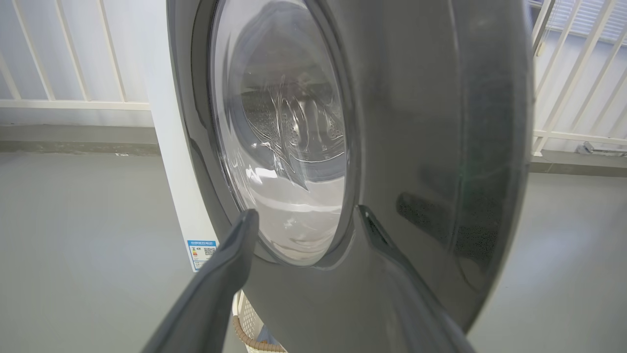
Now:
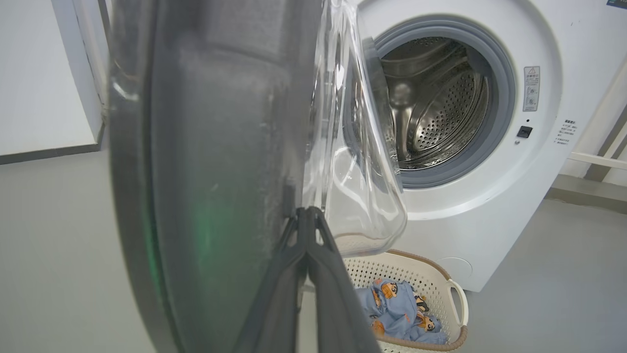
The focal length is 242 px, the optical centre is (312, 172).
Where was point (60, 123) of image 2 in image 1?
out of view
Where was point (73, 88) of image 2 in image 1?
out of view
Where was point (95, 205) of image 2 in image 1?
out of view
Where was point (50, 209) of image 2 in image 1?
out of view
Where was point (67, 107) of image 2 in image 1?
out of view
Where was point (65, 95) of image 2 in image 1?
out of view
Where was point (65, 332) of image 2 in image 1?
out of view
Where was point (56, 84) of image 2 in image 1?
out of view
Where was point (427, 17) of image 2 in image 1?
out of view
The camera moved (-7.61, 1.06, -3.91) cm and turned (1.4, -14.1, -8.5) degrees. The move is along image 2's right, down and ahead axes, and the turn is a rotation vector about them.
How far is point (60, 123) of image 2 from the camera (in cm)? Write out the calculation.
Match in image 1: out of view, so can't triangulate
Depth ~ 105.4 cm
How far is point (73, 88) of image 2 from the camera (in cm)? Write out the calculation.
Match in image 1: out of view, so can't triangulate
Depth ~ 101.4 cm
